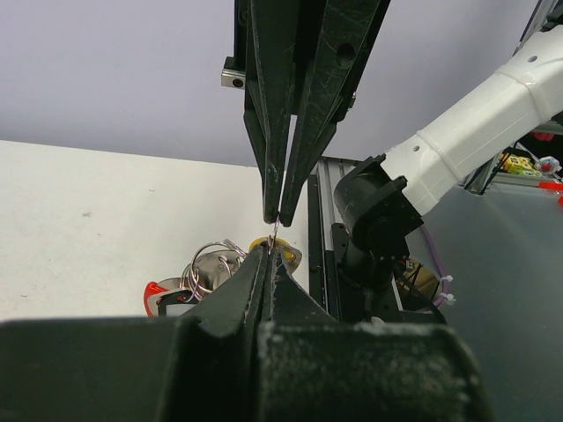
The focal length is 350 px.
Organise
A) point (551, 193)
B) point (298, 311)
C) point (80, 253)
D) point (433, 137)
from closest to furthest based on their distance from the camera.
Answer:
1. point (298, 311)
2. point (433, 137)
3. point (80, 253)
4. point (551, 193)

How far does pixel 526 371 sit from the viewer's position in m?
0.36

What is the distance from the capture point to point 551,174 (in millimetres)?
756

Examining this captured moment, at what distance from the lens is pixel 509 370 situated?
358mm

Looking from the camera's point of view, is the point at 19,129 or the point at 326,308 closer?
the point at 326,308

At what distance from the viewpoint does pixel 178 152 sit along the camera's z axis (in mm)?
686

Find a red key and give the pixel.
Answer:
[150, 291]

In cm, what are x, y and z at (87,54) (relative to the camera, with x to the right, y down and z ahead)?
(-33.1, -26.7, 58.6)

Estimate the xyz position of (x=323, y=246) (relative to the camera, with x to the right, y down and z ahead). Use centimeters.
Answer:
(5.9, 5.0, 48.7)

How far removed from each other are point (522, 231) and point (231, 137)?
0.53 m

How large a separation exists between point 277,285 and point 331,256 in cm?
37.8

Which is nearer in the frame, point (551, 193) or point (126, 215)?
point (126, 215)

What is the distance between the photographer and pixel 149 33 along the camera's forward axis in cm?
56.3

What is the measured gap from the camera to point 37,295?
372 mm

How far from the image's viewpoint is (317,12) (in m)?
0.15

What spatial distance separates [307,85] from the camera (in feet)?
0.50

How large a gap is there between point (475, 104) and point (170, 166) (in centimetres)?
47.9

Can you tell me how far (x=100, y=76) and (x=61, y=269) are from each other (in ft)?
1.22
